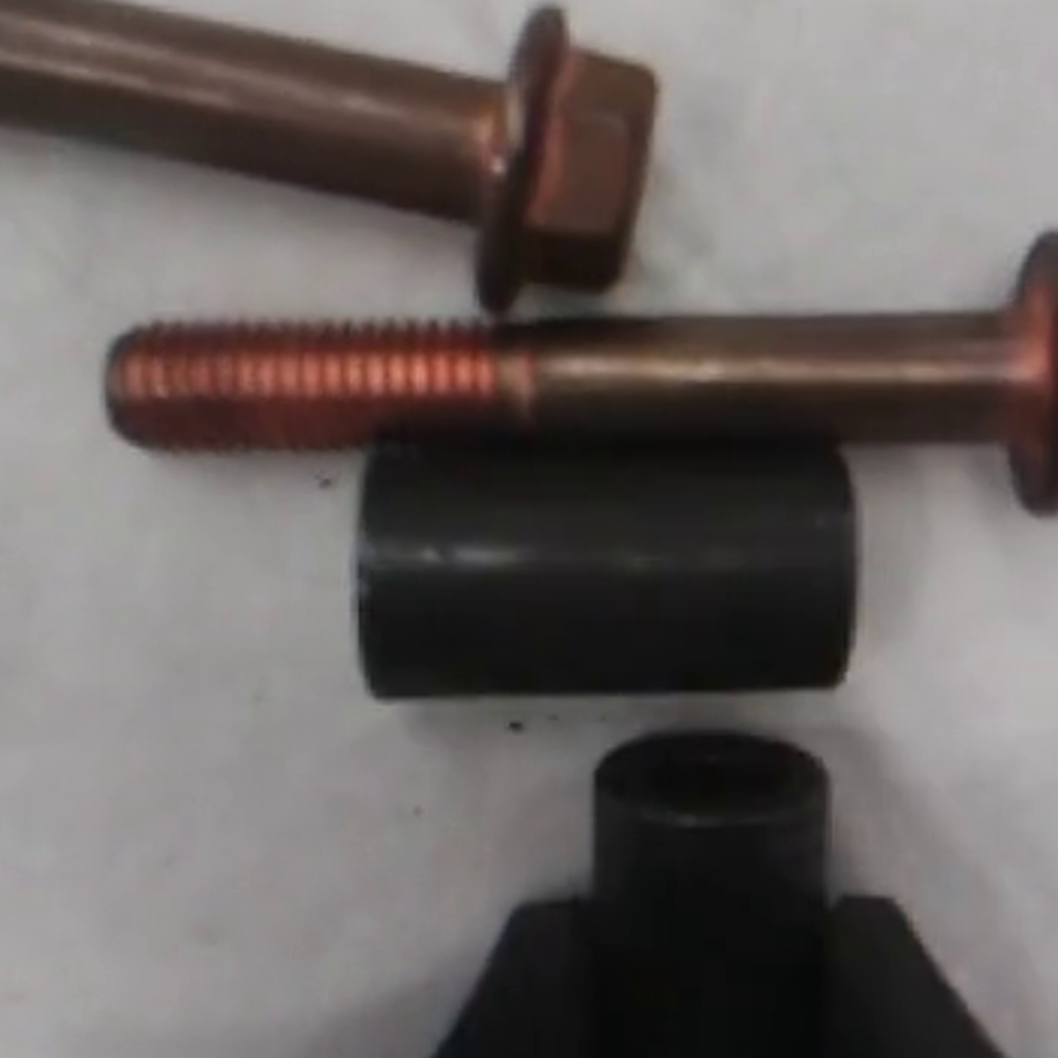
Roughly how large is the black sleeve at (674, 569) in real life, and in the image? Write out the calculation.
Real size ≈ 3.5 cm
Opposite edges: (356, 573), (857, 567)
Size in pixels = √((857 - 356)² + (573 - 567)²) = 501 px
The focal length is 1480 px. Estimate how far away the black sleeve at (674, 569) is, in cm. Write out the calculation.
Depth = focal length · real size / size in pixels = 1480 · 3.5 / 501 = 10.3 cm
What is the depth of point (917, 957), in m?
0.105
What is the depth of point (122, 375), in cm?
10.5
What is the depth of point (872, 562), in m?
0.121
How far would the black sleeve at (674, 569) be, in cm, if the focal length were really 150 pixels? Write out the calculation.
Depth = focal length · real size / size in pixels = 150 · 3.5 / 501 = 1.0 cm
